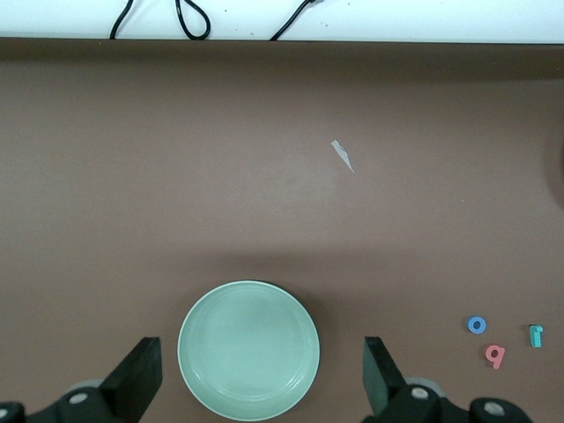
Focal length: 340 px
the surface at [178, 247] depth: 0.501 meters.
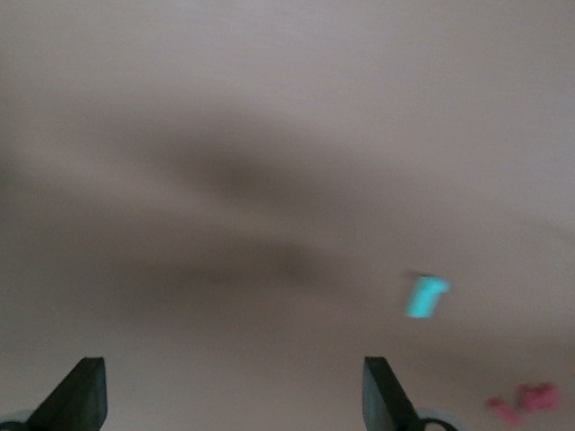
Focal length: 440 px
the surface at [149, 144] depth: 0.269 meters.
